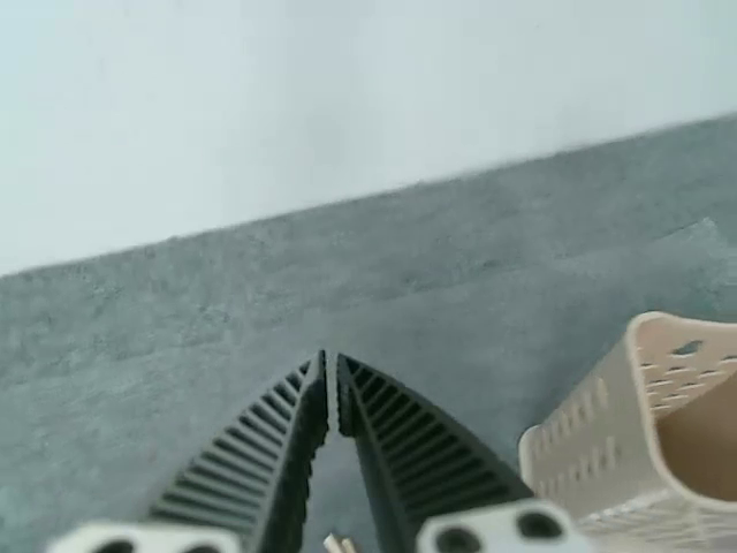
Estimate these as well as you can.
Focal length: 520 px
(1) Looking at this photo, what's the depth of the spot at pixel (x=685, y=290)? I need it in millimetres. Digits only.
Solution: 412
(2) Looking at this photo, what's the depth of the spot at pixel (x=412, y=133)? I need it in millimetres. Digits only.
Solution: 419
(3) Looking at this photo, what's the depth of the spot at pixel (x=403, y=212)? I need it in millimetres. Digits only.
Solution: 448
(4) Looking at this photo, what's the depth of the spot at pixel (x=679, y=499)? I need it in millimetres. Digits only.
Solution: 174
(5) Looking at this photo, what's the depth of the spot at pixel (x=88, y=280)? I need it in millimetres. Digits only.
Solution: 401
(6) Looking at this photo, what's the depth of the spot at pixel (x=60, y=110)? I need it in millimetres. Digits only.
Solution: 320
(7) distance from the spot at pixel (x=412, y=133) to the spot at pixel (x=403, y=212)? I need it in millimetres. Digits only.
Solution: 67
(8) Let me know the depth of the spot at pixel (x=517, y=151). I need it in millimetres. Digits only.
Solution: 474
